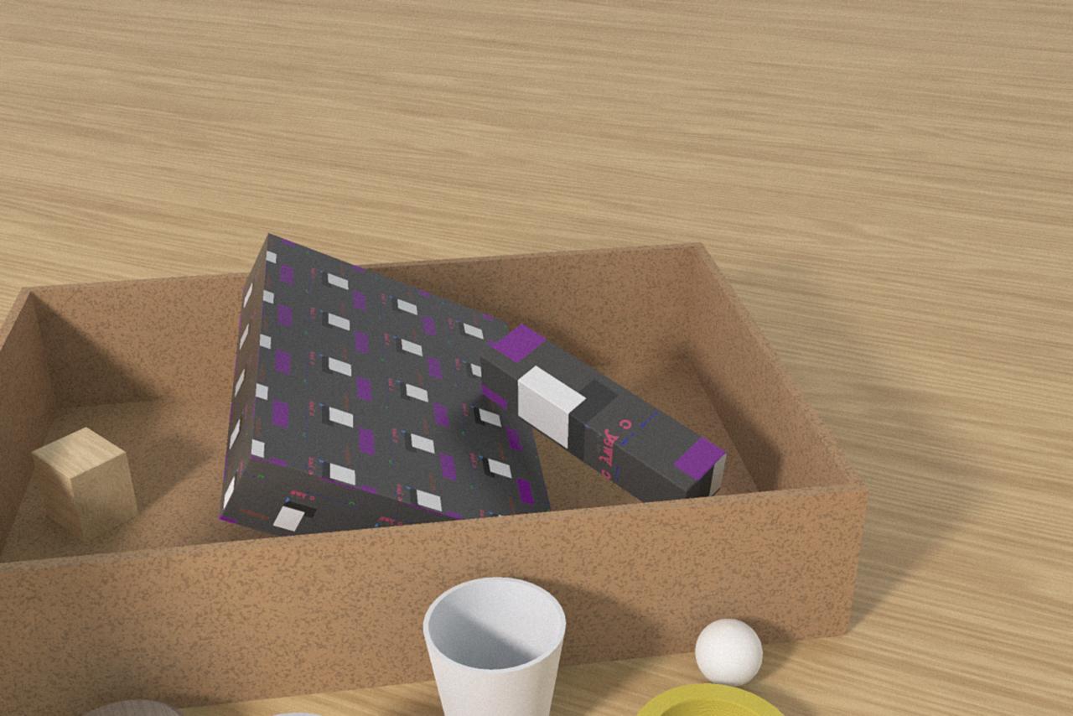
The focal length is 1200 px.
Question: How far should the jaws open to grab the ball? Measure in m.
Answer: about 0.041 meters

Question: Estimate the distance that separates the block at [85, 484] and the ball at [728, 652]. Measure in m.
Answer: about 0.484 meters

Question: distance camera the block at [85, 484]
Measure in m.
Answer: about 0.893 meters

Question: Before I do anything, I need to know how wide the block at [85, 484] is. Measure in m.
Answer: about 0.074 meters

Question: From the camera, how far is the box at [365, 406]? Measure in m.
Answer: about 0.817 meters

